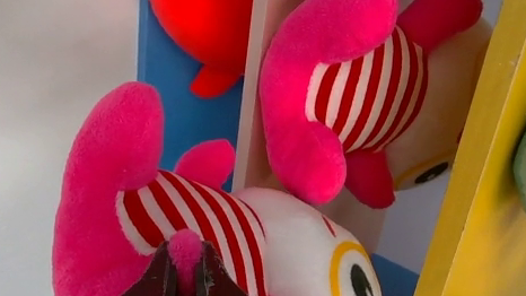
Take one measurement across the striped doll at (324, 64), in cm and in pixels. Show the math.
Physical span ≈ 9.4 cm
Endpoints: (272, 40), (420, 109)
Span in pixels = √((420 - 272)² + (109 - 40)²) = 163 px
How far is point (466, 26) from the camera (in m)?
0.24
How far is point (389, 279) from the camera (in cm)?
41.4
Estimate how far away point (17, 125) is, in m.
0.33
